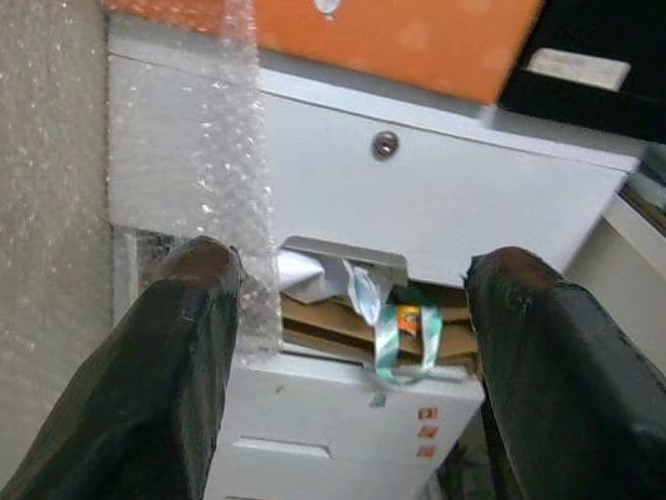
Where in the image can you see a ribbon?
[385, 324]

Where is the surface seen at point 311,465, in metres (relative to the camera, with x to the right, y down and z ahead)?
(-0.028, 0.272, 0.647)

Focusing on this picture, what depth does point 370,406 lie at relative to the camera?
0.563m

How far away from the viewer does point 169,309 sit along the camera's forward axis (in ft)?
0.228

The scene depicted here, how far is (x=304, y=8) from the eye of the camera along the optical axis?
31.2cm

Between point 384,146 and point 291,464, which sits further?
point 291,464

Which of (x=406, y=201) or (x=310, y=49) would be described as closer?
(x=310, y=49)

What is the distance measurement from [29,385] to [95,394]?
0.224 metres

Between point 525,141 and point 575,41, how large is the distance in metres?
0.076

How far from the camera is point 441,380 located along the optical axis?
54.9 centimetres

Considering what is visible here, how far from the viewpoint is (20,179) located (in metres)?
0.216

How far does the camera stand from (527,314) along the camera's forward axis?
0.076 metres

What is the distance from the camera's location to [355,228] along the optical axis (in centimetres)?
42.6

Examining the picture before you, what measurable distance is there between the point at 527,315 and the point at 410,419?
534 millimetres

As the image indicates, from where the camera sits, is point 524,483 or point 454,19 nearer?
point 524,483

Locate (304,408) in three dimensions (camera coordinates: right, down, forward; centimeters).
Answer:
(-3.2, 17.5, 56.5)

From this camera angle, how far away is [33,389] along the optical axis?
24.7 centimetres

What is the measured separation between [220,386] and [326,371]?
18.63 inches
